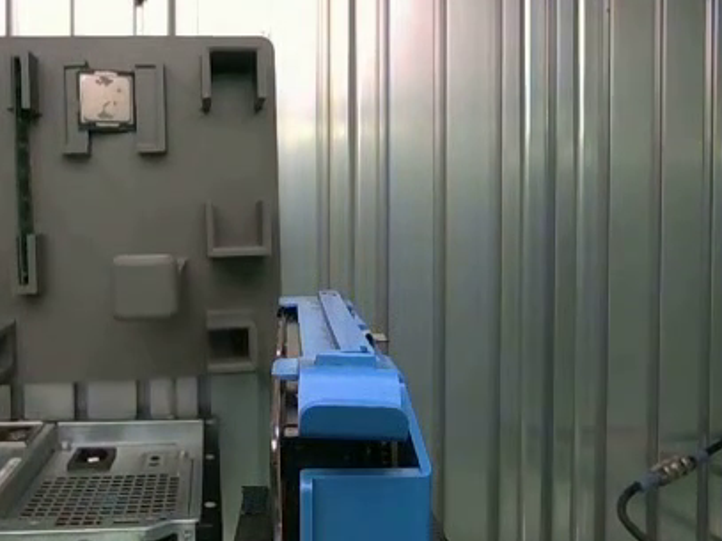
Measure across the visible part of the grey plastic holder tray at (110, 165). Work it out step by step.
True size ≈ 21.8 cm
Edges: (107, 39), (113, 381)
Apparent size = sqrt((113 - 107)^2 + (381 - 39)^2) = 342 px
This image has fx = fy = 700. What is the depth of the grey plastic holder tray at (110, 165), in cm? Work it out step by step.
Distance = focal length * true size / apparent size = 700 * 21.8 / 342 = 44.6 cm
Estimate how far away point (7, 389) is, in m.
0.44
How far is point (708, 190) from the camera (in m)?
0.50
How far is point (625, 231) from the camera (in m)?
0.49
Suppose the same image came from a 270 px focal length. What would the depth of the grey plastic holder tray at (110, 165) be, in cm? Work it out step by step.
Distance = focal length * true size / apparent size = 270 * 21.8 / 342 = 17.2 cm
